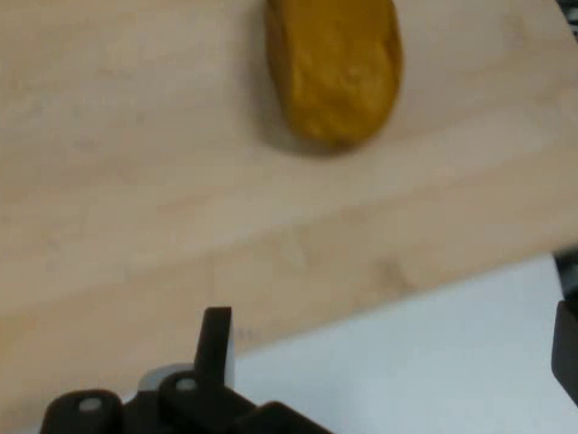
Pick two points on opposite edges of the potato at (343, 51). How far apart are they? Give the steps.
Actual size ≈ 5.9 cm
Edge pixels: (267, 55), (401, 48)
Size in the image = √((401 - 267)² + (55 - 48)²) = 134 px
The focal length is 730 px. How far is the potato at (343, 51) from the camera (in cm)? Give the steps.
Distance = focal length · actual size / size in the image = 730 · 5.9 / 134 = 32.1 cm
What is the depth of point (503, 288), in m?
0.315
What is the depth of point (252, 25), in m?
0.350
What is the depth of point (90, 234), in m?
0.305
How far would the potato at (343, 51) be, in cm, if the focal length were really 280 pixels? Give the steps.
Distance = focal length · actual size / size in the image = 280 · 5.9 / 134 = 12.3 cm
